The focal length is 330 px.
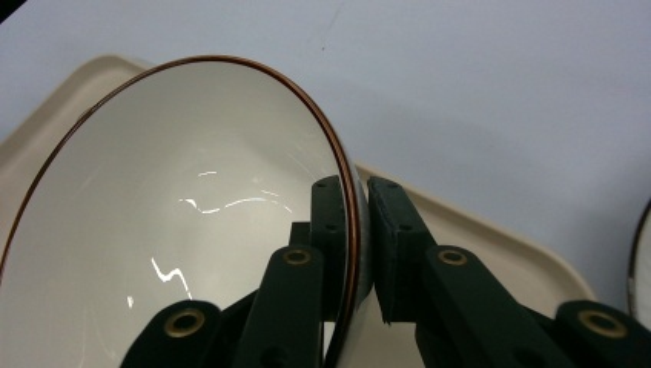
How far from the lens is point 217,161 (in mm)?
116

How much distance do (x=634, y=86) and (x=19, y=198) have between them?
15.34 inches

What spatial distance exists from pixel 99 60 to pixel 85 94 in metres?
0.030

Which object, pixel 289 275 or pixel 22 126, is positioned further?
pixel 22 126

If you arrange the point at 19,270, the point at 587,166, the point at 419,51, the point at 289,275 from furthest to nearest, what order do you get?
the point at 419,51, the point at 587,166, the point at 19,270, the point at 289,275

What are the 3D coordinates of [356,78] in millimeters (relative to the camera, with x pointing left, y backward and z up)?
(-21, -214, 67)

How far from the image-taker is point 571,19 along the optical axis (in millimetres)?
195

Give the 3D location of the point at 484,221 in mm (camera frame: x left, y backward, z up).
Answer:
(-71, -149, -17)

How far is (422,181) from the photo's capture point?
17.4 centimetres

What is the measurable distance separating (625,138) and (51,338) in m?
0.244

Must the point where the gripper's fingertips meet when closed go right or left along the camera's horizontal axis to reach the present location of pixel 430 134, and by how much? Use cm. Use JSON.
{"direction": "right", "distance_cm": 5.0}

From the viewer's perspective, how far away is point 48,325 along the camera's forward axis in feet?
0.324

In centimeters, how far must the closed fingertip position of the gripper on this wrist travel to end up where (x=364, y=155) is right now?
8.1

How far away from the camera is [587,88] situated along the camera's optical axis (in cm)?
17.5

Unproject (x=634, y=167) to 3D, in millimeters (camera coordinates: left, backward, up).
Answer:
(-143, -153, 7)

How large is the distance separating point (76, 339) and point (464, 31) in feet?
0.802

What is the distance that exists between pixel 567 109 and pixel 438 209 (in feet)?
0.293

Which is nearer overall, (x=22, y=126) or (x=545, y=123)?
(x=545, y=123)

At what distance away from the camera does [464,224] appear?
15.4cm

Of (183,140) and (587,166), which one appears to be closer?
(183,140)

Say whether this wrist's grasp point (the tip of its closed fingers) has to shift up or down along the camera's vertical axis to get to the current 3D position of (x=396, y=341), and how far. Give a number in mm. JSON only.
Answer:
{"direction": "down", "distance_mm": 62}

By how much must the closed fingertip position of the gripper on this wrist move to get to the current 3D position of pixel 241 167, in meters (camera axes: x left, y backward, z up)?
(0.038, -0.005, 0.012)

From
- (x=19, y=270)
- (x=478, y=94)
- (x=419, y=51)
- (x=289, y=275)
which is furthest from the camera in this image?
(x=419, y=51)

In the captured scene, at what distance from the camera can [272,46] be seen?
0.806ft

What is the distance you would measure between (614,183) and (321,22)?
0.664 feet

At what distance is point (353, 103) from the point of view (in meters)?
0.206

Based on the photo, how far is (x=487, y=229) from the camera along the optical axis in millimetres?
148
